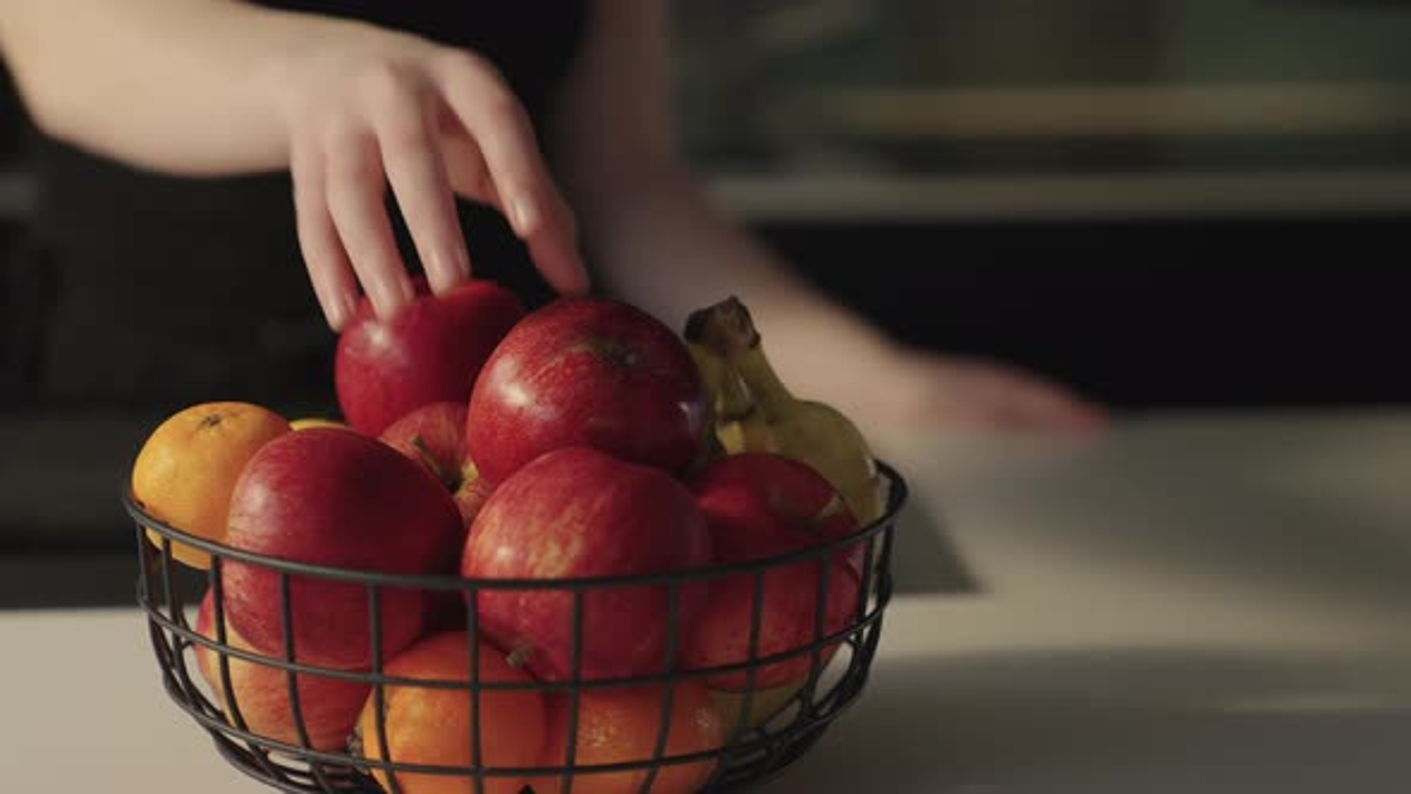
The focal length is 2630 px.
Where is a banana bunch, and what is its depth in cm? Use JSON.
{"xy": [776, 410], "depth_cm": 97.9}
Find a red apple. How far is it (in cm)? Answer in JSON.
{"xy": [587, 544], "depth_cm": 82.0}
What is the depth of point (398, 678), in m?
0.82
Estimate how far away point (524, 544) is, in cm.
82.3
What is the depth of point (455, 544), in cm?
85.3
